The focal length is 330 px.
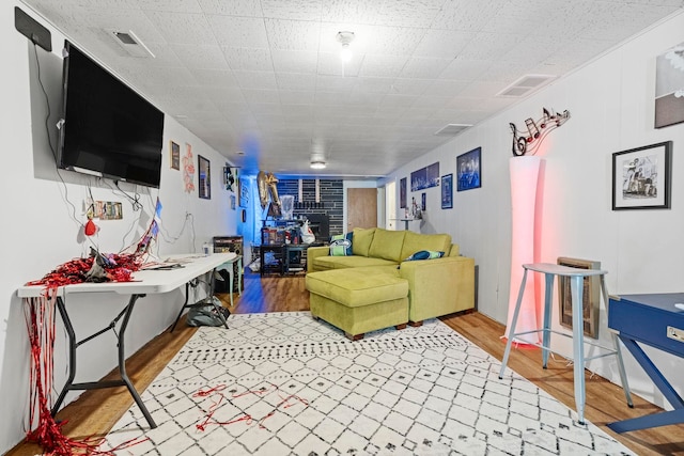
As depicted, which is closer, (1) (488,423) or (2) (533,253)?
(1) (488,423)

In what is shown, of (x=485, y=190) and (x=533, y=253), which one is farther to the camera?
(x=485, y=190)

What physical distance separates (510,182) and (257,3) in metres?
2.69

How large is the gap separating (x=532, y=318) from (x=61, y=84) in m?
3.78

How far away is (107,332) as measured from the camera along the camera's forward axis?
7.79ft

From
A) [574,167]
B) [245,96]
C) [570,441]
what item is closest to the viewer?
[570,441]

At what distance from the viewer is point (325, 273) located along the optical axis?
3.62m

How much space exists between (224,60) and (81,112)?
3.10 ft

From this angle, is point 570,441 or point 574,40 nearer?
point 570,441

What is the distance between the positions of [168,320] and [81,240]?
1586 mm

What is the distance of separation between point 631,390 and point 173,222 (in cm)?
410

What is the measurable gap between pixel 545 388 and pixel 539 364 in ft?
1.27

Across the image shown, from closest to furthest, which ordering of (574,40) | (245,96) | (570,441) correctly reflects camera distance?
(570,441), (574,40), (245,96)

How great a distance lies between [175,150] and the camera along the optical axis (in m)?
3.64

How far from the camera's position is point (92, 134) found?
1.99 meters

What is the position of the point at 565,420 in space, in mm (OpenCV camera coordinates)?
(1235, 1061, 1800)

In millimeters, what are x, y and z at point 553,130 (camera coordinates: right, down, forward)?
(1769, -815, 2736)

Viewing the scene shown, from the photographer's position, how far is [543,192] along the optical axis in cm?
285

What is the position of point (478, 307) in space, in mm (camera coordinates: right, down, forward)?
(1665, 966, 3988)

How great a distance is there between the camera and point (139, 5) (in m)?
1.72

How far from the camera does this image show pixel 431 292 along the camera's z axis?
3432mm

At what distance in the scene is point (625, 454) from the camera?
1533mm

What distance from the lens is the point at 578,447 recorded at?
1581 mm
